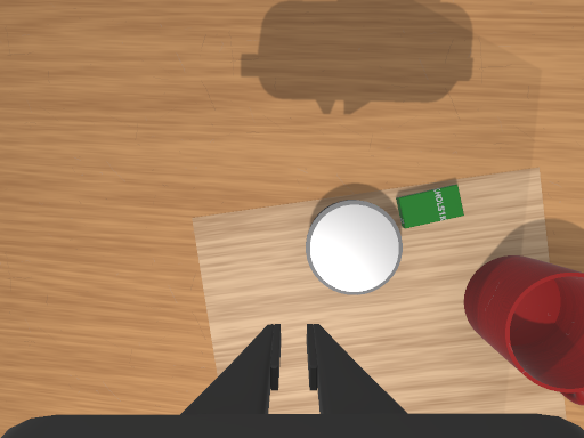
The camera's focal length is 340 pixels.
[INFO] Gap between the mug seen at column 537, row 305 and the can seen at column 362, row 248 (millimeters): 75
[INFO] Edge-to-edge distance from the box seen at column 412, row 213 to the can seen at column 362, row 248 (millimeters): 9
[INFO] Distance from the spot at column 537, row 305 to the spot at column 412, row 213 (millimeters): 148
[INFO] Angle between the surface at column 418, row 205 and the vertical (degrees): 90
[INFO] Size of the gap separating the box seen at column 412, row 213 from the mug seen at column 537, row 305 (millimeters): 53
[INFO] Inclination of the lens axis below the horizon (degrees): 84
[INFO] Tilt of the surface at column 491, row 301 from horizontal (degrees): 90
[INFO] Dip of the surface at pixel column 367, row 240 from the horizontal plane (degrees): 0
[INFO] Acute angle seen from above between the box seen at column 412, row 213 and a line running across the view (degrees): 13
